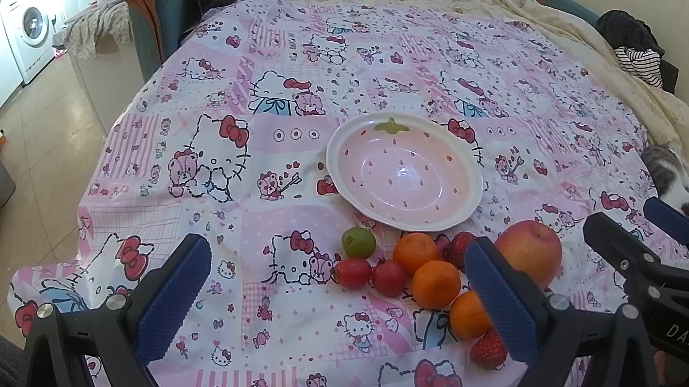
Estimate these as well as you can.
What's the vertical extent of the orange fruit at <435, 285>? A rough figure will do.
0.03 meters.
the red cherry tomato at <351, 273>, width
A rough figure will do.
0.03 meters.
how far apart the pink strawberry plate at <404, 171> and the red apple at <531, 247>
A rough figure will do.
0.19 meters.
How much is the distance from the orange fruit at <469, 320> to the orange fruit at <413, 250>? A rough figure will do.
0.09 meters.
